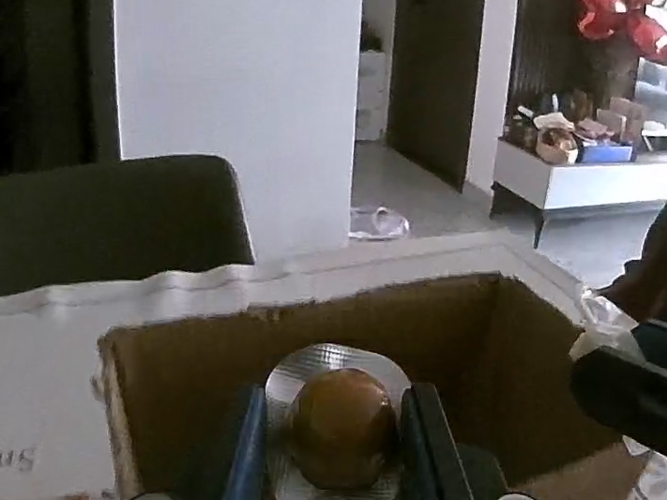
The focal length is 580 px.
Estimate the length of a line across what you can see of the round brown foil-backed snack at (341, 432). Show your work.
Actual size ~ 2.8 cm
Edge pixels: (341, 369), (341, 491)
Size in the image = 491 - 369 = 122 px
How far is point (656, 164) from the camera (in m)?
2.498
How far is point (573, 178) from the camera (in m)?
2.309
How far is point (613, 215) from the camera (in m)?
2.679
